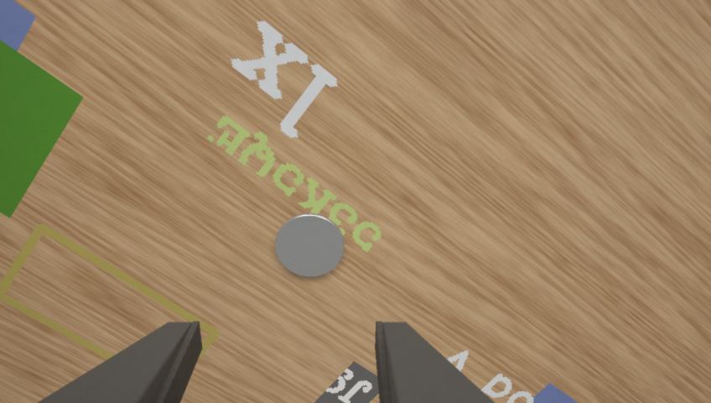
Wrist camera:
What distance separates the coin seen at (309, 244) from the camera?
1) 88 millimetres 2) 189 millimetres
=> 2
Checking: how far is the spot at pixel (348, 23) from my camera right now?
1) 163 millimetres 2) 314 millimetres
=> 1
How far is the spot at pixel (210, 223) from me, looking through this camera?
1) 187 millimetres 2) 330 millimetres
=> 1
